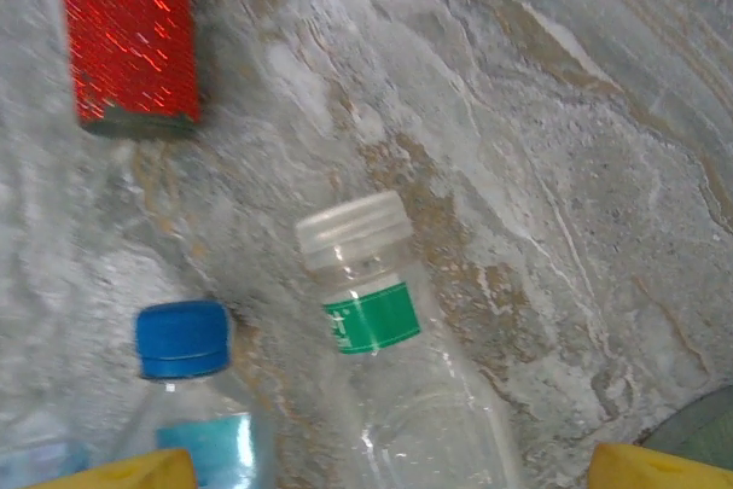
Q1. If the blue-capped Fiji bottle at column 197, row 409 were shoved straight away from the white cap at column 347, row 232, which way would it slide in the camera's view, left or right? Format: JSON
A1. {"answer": "left"}

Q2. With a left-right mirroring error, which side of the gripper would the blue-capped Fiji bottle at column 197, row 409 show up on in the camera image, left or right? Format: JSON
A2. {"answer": "right"}

